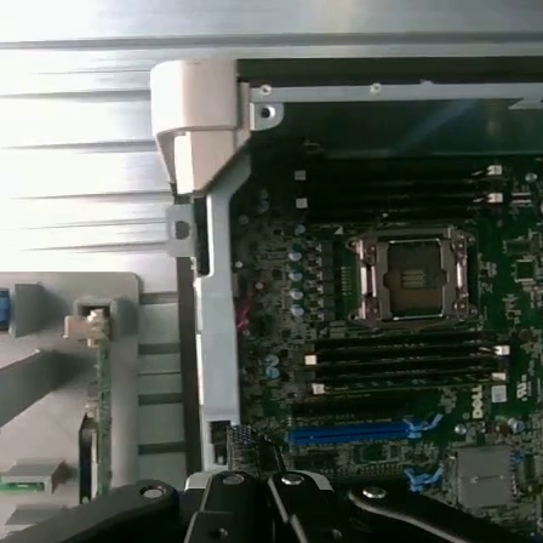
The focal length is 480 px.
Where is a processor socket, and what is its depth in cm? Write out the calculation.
Location: (411, 267)
Endpoints: (361, 279), (467, 273)
Apparent size = sqrt((467 - 361)**2 + (279 - 273)**2) = 106 px
Real size ~ 8.4 cm
Distance from the camera = focal length * real size / apparent size = 480 * 8.4 / 106 = 38.0 cm
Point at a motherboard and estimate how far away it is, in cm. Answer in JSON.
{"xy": [411, 291], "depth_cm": 36.4}
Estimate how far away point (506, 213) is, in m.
0.369
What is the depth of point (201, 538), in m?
0.082
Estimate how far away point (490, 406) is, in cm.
37.4
